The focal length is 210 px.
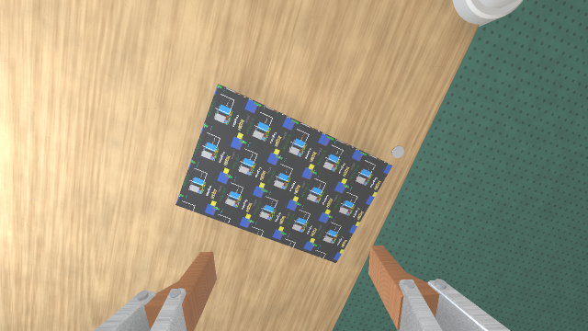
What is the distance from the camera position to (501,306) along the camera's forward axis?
1.372m

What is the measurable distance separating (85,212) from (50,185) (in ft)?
0.193

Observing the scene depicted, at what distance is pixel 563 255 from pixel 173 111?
2.178 metres

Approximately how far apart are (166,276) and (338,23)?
0.469m

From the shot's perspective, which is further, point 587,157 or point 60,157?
point 587,157

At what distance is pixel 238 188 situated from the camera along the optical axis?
28.4cm

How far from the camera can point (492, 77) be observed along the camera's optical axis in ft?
3.265

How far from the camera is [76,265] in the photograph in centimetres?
34.0

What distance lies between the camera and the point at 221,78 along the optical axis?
0.281 meters

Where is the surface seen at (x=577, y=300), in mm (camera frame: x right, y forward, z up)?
(1888, 1394, -897)

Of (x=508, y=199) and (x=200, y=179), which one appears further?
(x=508, y=199)

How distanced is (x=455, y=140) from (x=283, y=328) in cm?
115.9

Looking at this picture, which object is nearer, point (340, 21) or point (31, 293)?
point (340, 21)

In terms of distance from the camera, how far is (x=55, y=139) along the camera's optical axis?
11.38 inches

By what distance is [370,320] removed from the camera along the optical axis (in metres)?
1.343

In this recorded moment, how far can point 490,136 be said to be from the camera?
106.9 cm

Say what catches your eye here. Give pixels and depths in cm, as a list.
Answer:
- coin [398, 152]: 31.8 cm
- book [279, 176]: 28.3 cm

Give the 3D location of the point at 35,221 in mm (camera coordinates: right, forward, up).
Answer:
(-392, 317, -84)
